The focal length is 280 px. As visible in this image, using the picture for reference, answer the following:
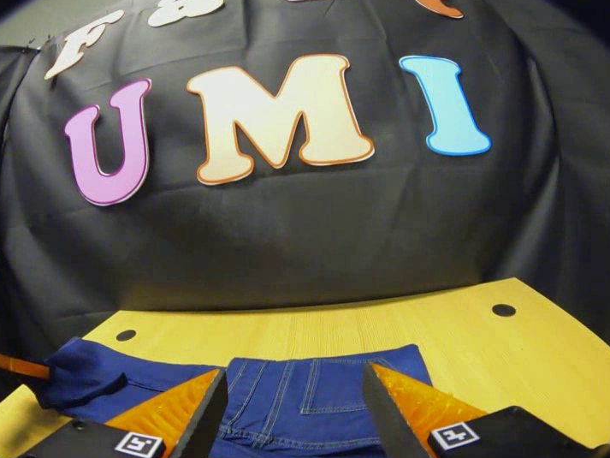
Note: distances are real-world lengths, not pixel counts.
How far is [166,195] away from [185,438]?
0.58m

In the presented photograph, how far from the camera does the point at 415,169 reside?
0.54 m

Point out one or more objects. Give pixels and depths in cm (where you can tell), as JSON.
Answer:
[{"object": "back pocket", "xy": [333, 385], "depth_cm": 30.4}, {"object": "jeans", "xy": [299, 407], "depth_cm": 27.3}, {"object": "raised cuff", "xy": [85, 368]}]

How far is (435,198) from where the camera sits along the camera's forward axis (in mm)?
548

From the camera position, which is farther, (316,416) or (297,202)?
(297,202)

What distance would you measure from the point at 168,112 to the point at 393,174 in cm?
52.2

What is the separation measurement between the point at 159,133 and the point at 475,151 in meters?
0.72

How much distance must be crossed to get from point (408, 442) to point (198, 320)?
0.63 meters

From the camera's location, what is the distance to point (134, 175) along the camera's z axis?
1.724ft

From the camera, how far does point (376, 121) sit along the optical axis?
53.2cm

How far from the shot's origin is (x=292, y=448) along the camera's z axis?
0.21 meters

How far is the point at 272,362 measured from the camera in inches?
14.45

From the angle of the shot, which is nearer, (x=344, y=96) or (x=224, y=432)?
(x=224, y=432)

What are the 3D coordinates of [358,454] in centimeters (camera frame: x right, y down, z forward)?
(6.3, 26.7, 19.0)

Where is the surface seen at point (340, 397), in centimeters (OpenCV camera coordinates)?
(4.9, 23.8, 28.0)

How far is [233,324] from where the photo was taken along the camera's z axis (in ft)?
1.86

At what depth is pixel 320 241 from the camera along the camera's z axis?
22.73 inches
